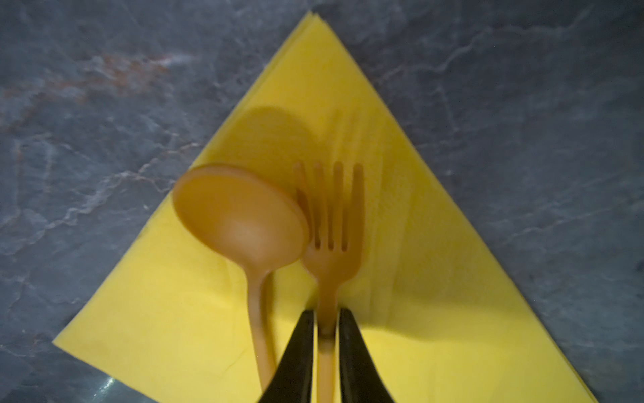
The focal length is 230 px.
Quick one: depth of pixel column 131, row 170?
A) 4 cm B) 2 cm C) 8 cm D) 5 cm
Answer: C)
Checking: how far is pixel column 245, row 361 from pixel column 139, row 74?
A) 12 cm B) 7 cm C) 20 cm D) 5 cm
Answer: A)
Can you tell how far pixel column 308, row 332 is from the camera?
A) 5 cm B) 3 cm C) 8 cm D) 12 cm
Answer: C)
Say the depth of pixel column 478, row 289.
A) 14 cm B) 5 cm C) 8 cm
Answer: C)
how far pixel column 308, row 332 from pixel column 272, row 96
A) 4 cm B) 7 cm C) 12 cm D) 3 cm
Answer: B)
